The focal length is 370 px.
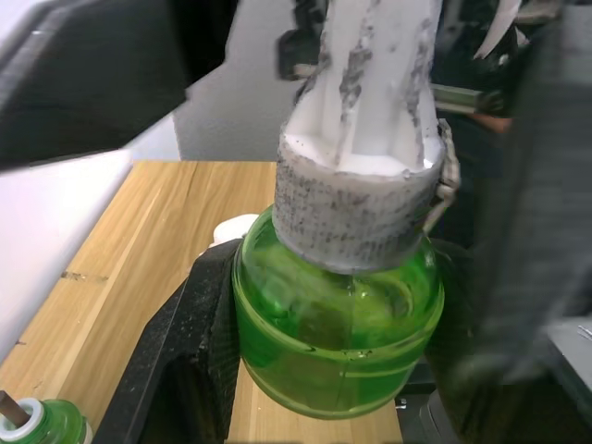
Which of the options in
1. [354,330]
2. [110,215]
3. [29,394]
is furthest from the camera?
[110,215]

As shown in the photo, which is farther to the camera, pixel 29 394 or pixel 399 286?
pixel 29 394

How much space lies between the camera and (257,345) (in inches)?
2.68

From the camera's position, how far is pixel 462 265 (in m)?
0.070

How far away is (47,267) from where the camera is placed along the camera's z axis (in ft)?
1.125

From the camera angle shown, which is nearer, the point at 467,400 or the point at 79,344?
the point at 467,400

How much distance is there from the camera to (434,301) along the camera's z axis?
2.59 inches

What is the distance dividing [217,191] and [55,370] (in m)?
0.251

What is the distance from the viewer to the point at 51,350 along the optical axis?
0.896 feet

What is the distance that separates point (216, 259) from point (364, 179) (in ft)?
0.126

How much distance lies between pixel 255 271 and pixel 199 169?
45.4 cm

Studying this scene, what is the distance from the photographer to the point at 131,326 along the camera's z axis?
0.948 feet

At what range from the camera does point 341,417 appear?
0.240ft

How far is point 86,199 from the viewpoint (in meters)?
0.409

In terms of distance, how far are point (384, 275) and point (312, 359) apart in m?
0.019

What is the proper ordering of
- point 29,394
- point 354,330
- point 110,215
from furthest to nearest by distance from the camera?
point 110,215
point 29,394
point 354,330

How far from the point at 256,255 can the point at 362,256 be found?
0.068 feet

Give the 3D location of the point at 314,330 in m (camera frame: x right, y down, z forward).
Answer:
(0.004, 0.019, 0.062)

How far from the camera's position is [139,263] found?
34.7cm

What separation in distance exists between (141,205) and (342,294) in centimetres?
41.1

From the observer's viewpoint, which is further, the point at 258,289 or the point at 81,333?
the point at 81,333

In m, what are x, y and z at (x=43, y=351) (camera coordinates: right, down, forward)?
(-0.187, 0.101, 0.272)

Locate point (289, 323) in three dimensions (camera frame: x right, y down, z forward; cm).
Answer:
(0.0, 1.8, 6.3)
